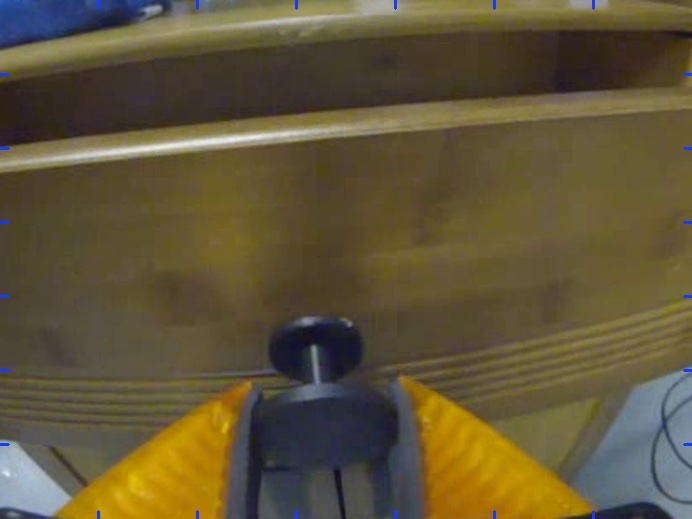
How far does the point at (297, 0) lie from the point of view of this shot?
0.325 m
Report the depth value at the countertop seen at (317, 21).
0.235 m
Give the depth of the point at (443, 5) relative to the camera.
0.270 m
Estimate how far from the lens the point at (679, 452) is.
0.647 m
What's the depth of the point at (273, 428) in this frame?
0.124 m
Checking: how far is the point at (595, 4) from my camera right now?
0.276 m
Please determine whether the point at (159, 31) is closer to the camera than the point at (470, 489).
No
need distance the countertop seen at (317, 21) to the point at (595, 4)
0.179 m
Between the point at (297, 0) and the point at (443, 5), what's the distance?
0.109 m
